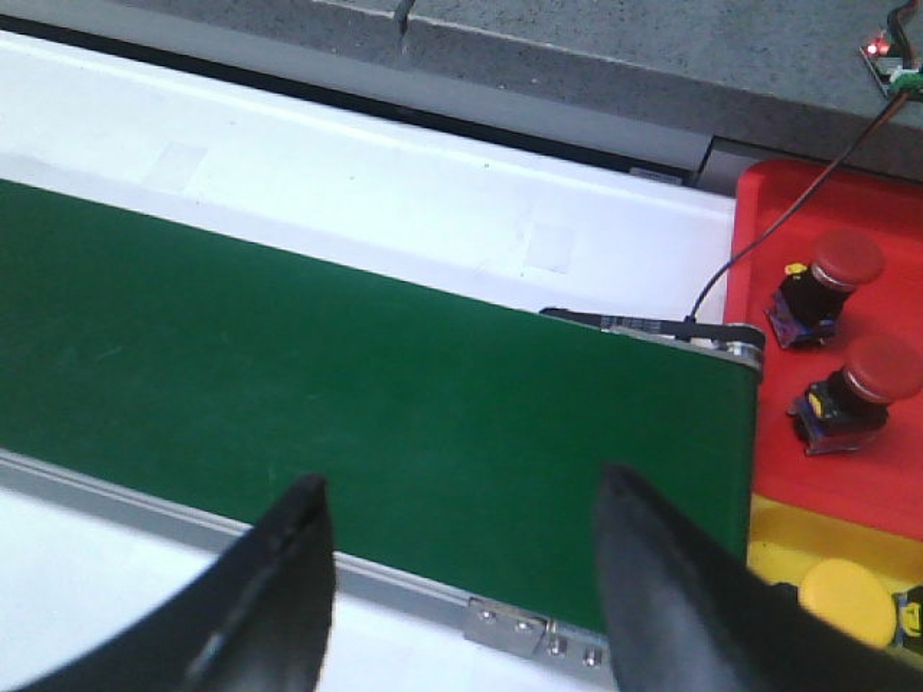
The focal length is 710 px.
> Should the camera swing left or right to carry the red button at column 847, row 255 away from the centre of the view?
Left
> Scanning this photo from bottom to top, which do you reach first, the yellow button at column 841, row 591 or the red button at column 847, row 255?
The yellow button
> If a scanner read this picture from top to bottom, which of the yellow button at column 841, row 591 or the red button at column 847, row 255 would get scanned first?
The red button
